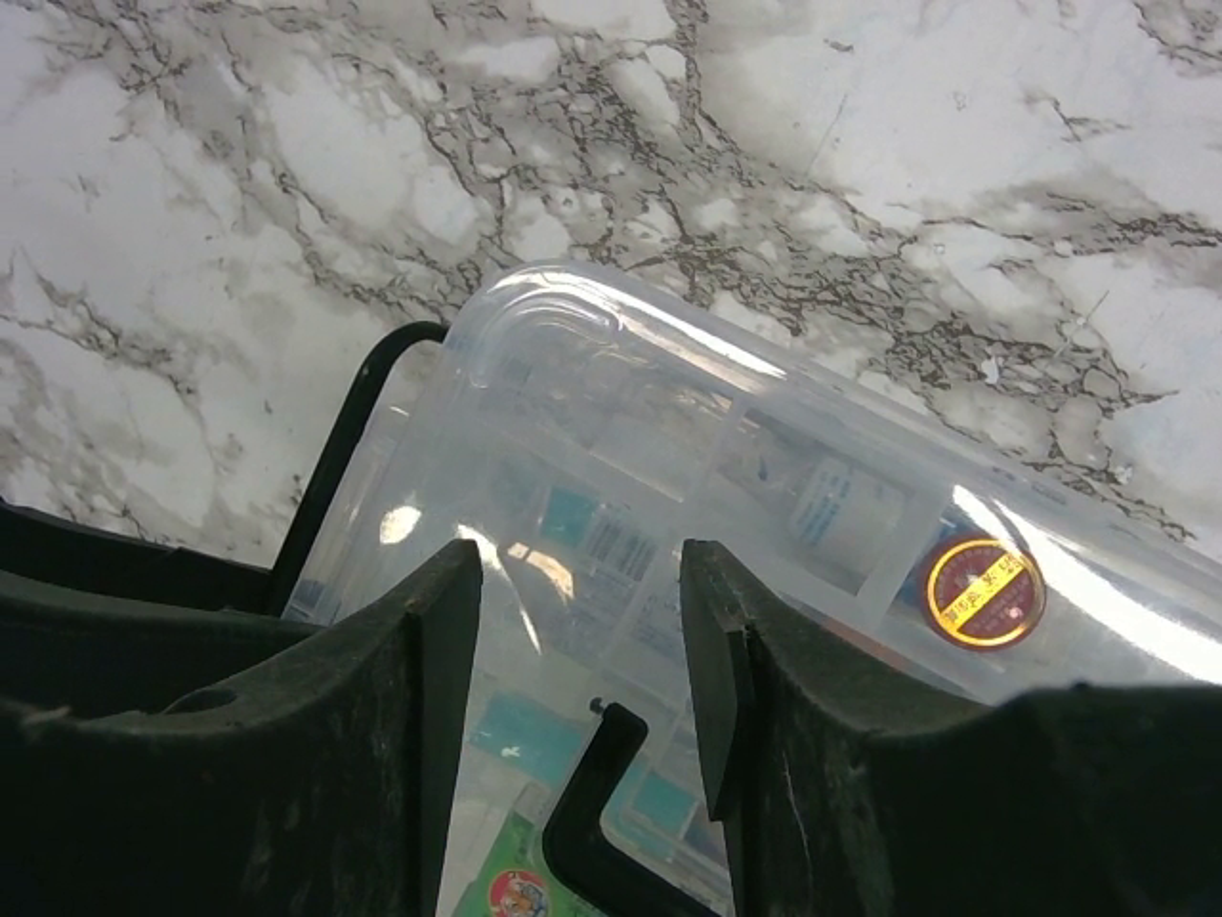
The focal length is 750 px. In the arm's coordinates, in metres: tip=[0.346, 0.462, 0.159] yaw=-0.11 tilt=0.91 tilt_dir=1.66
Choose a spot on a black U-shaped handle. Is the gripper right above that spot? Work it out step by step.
Black U-shaped handle: pixel (579, 851)
Where the gripper would land: (592, 548)
Gap right in the picture ≈ -0.004 m
Gap up in the picture ≈ -0.065 m
Picture right, in the arm's axes = (cos(yaw), sin(yaw)) = (cos(-0.11), sin(-0.11)) = (0.994, -0.110)
Picture up, in the arm's axes = (-sin(yaw), cos(yaw)) = (0.110, 0.994)
Move = gap right · picture right + gap up · picture up = -0.004 · (0.994, -0.110) + (-0.065) · (0.110, 0.994) = (-0.011, -0.064) m
Target = tip + move = (0.346, 0.462) + (-0.011, -0.064) = (0.335, 0.398) m
Length of the move = √((-0.011)² + (-0.064)²) = 0.065 m
Lined up (within 0.02 m)? 0.065 ≥ 0.02, so no
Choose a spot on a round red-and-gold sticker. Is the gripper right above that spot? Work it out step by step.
Round red-and-gold sticker: pixel (982, 587)
Where the gripper would land: (592, 548)
Gap right in the picture ≈ 0.076 m
Gap up in the picture ≈ -0.007 m
Picture right, in the arm's axes = (cos(yaw), sin(yaw)) = (cos(-0.11), sin(-0.11)) = (0.994, -0.110)
Picture up, in the arm's axes = (-sin(yaw), cos(yaw)) = (0.110, 0.994)
Move = gap right · picture right + gap up · picture up = 0.076 · (0.994, -0.110) + (-0.007) · (0.110, 0.994) = (0.075, -0.015) m
Target = tip + move = (0.346, 0.462) + (0.075, -0.015) = (0.421, 0.447) m
Length of the move = √(0.075² + (-0.015)²) = 0.076 m
Lined up (within 0.02 m)? 0.076 ≥ 0.02, so no
